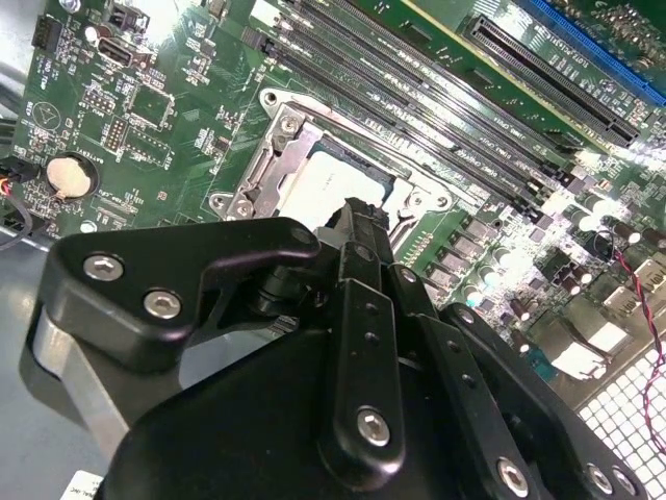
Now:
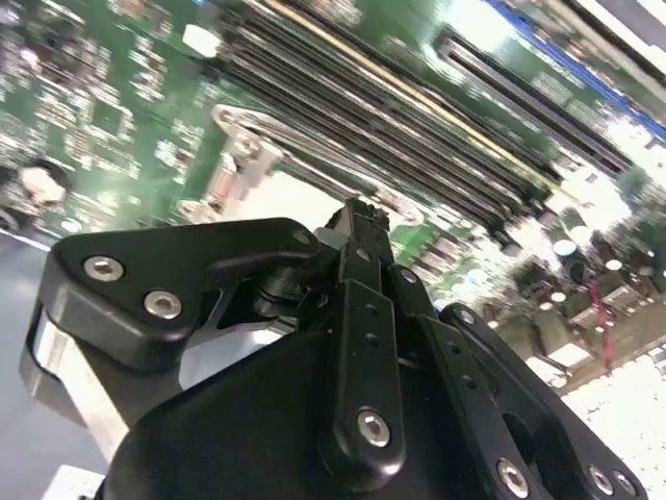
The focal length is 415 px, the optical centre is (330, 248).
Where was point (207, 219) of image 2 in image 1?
[239, 211]
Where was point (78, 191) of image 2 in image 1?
[104, 187]
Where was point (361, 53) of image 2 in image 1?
[400, 36]
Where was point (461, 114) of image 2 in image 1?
[488, 92]
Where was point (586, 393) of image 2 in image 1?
[632, 375]
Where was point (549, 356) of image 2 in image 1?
[588, 342]
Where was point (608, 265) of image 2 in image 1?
[630, 239]
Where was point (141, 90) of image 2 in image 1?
[189, 75]
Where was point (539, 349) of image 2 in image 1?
[576, 336]
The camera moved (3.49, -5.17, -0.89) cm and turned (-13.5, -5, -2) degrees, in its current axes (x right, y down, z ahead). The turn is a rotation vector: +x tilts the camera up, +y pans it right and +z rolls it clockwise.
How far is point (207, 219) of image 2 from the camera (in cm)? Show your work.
Match in image 1: (239, 211)
Lens distortion: small
Corrected for the turn = (239, 211) rotated by (13.5, 5, 2) degrees = (276, 107)
Disparity in y = 107 - 219 = -112 px
Pixels from centre = 107 - 248 = -141 px
Depth = (focal length · move down - pixels from centre · move ahead) / disparity = (415 · (-5.17) - (-141) · (-0.89)) / (-112) = (-2145.55 - 125.49) / (-112) = -2271.04 / (-112) = 20.3 cm
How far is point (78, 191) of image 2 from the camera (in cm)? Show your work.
Match in image 1: (104, 187)
Lens distortion: small
Corrected for the turn = (104, 187) rotated by (13.5, 5, 2) degrees = (140, 79)
Disparity in y = 79 - 191 = -112 px
Pixels from centre = 79 - 248 = -169 px
Depth = (focal length · move down - pixels from centre · move ahead) / disparity = (415 · (-5.17) - (-169) · (-0.89)) / (-112) = (-2145.55 - 150.41) / (-112) = -2295.96 / (-112) = 20.5 cm
